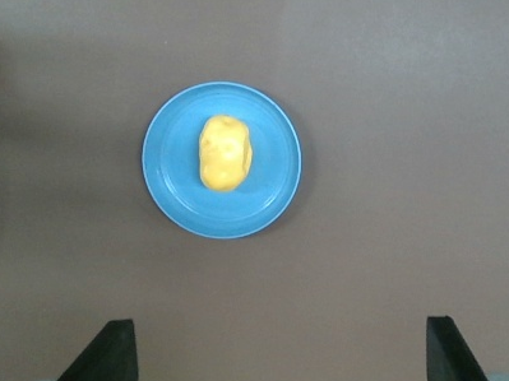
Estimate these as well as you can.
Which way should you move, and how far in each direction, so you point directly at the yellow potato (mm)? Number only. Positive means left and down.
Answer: [91, -9]
